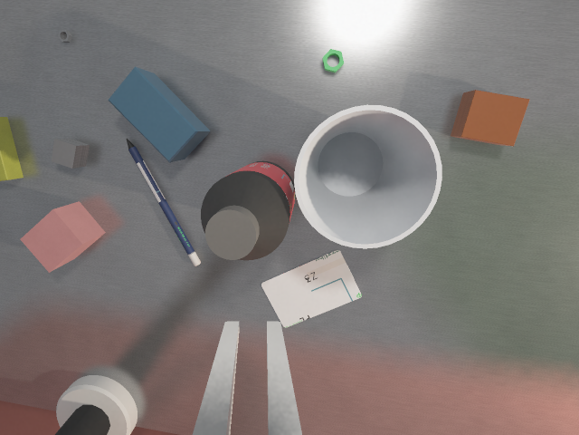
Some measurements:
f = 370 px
What distance is pixel (571, 233) from the camera at?
Answer:
about 347 mm
the pen at (163, 203) further than 170 mm from cam
(Y/N)
Answer:
Y
depth of the block at (158, 114)
Answer:
about 302 mm
What is the depth value of the bottle at (248, 211)?
Answer:
about 220 mm
Compute the norm of the vector from the card at (311, 289) to the block at (158, 114).
Answer:
about 215 mm
